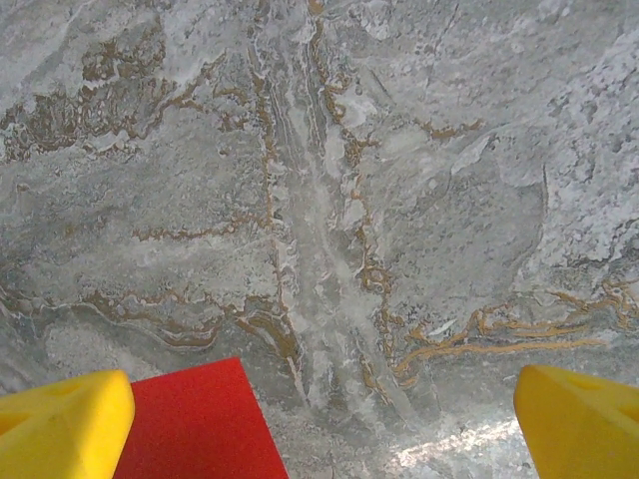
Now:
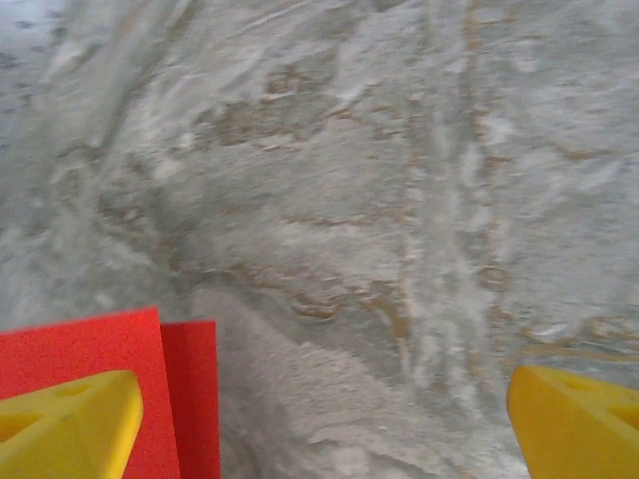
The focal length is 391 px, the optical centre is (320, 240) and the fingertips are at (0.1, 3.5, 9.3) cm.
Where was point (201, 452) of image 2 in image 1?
out of view
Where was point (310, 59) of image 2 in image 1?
[129, 34]
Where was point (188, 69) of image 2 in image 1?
out of view
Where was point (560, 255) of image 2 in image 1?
[439, 247]
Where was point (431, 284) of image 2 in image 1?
[312, 294]
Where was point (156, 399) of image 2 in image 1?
out of view
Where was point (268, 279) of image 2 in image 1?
[130, 309]
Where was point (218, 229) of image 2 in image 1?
[59, 255]
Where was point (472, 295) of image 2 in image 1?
[357, 301]
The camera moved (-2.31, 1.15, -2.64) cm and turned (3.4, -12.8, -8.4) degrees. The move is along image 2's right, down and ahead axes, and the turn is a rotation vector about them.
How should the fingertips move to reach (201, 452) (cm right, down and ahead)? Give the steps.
In image 1: out of view, so can't triangulate
Depth ≈ 18.6 cm
Right of the camera ≈ -5.8 cm
Down from the camera ≈ 10.2 cm
Offset = (right, down, depth) - fingertips = (-5.8, 10.2, 18.6) - (0.1, 3.5, 9.3) = (-5.9, 6.7, 9.3) cm
Is that point where the fingertips would close? no
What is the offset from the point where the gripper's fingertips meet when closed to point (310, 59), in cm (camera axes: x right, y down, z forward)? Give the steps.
In image 1: (129, 34)
Lens distortion: small
With the camera's turn undone = (129, 34) rotated by (-3.4, 12.8, 8.4) degrees = (258, 59)
Parallax in x = 258 - 310 = -52 px
Pixels from centre = 258 - 320 = -62 px
Depth = (focal length · move right - pixels from centre · move ahead) / parallax = (391 · (-2.31) - (-62) · (-2.64)) / (-52) = (-903.21 - 163.68) / (-52) = -1066.89 / (-52) = 20.5 cm
Right of the camera = (x - centre x) · depth / focal length = (310 - 320) · 20.5 / 391 = -0.5 cm
Down from the camera = (y - centre y) · depth / focal length = (59 - 240) · 20.5 / 391 = -9.5 cm
Offset = (right, down, depth) - fingertips = (-0.5, -9.5, 20.5) - (0.1, 3.5, 9.3) = (-0.6, -13.0, 11.2) cm
Is that point where the fingertips would close? no
